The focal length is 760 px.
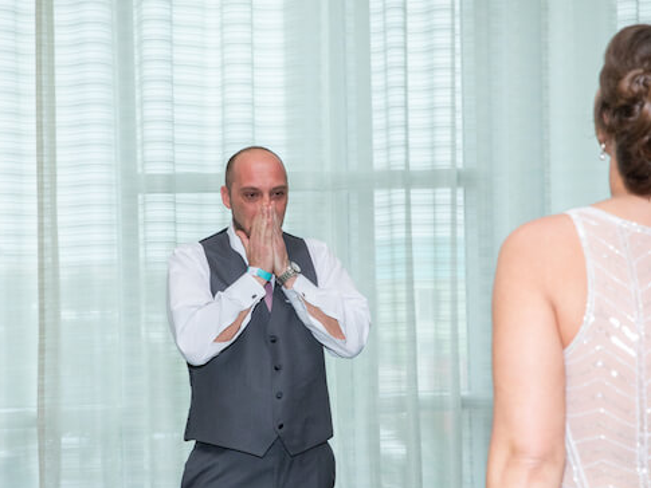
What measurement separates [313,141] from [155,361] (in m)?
1.17

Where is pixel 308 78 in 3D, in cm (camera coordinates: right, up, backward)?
(-8, 73, -333)

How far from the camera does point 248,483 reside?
1.87 metres

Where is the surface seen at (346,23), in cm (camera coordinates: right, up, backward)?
(9, 97, -334)

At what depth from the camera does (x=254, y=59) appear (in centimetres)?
335

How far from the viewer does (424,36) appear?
10.9ft

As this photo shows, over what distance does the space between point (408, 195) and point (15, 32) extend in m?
1.85

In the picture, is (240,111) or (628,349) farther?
(240,111)

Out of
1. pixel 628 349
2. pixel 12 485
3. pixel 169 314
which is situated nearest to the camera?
pixel 628 349

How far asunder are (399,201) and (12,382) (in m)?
1.85

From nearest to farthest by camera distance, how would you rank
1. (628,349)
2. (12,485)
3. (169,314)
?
(628,349) < (169,314) < (12,485)

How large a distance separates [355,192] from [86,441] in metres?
1.58

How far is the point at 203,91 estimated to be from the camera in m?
3.33

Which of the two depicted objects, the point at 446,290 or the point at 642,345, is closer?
the point at 642,345

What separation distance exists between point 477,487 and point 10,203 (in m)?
2.39

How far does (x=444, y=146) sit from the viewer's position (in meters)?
3.32

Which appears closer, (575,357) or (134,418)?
(575,357)

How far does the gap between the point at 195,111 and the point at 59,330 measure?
111 centimetres

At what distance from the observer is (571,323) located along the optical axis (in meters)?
0.95

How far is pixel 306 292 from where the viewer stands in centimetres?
198

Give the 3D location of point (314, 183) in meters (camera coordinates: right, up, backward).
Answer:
(-0.05, 0.27, -3.31)

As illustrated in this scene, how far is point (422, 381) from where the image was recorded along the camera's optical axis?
3.32 metres

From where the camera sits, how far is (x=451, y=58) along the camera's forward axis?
3289mm
